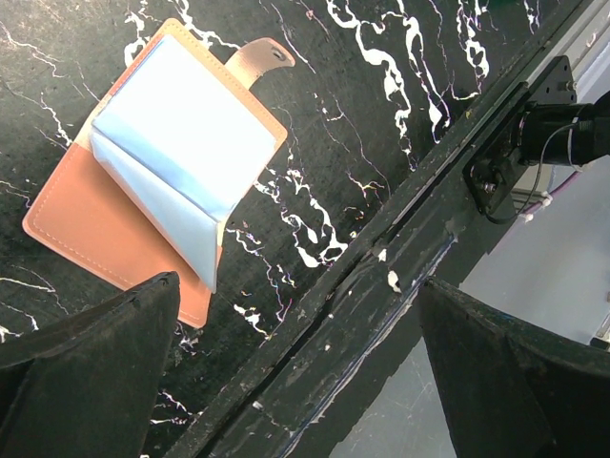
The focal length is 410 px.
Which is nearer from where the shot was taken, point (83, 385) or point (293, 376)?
point (83, 385)

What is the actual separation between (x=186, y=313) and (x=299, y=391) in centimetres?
18.2

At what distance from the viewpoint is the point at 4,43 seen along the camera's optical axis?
0.658ft

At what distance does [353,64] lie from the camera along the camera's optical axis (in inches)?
12.47

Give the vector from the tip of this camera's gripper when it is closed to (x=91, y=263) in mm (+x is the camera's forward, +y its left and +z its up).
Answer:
(41, 96, 3)

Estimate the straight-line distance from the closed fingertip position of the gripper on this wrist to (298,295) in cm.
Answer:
19.0

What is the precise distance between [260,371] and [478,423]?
260 mm

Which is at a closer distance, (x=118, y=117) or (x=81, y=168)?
(x=81, y=168)

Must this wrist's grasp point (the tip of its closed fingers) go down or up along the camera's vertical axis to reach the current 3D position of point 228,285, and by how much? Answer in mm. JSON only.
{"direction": "down", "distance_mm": 22}

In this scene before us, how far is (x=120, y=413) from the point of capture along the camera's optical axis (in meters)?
0.103

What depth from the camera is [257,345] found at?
0.323 meters

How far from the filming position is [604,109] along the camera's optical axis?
1.174ft

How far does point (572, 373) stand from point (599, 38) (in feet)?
2.000

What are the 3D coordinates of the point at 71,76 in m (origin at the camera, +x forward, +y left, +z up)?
(0.219, 0.125, 0.081)

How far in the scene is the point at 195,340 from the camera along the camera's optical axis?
29.3 centimetres

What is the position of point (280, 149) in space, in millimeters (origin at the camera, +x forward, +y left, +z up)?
(298, 18, 57)

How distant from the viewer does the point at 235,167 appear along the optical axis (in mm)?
270

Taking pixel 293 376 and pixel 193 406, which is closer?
pixel 193 406

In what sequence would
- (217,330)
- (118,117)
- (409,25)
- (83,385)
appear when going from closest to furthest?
(83,385) < (118,117) < (217,330) < (409,25)

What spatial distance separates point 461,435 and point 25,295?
233 mm

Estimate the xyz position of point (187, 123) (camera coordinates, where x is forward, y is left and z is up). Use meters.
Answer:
(0.247, 0.071, 0.063)

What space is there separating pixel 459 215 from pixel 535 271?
197 millimetres

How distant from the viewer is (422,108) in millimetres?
367

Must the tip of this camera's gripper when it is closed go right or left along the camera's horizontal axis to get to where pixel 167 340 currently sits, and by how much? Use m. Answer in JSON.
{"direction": "left", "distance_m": 0.044}

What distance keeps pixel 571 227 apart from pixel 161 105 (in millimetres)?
574

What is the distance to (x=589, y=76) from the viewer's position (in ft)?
1.687

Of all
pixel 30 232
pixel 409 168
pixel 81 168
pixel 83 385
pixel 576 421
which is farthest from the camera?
pixel 409 168
